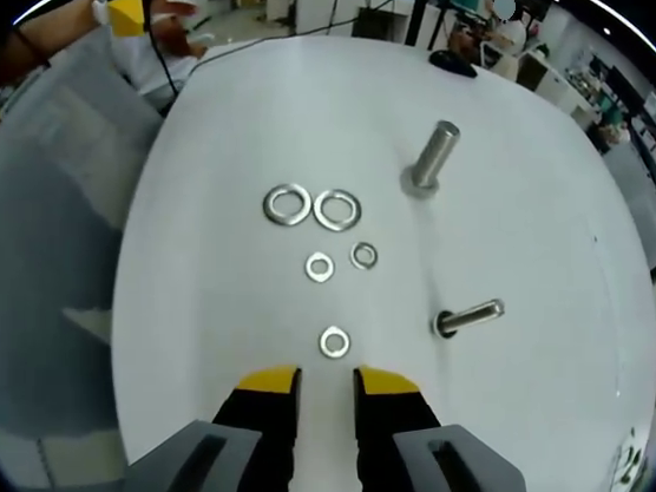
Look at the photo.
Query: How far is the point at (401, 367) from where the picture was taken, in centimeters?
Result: It's about 13.5 centimeters away.
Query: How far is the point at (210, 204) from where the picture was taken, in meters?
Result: 0.174 meters, roughly.
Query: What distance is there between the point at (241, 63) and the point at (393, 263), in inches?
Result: Roughly 14.2 inches in a straight line.
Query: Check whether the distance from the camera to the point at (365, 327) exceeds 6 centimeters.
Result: Yes
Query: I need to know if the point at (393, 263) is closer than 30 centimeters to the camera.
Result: Yes
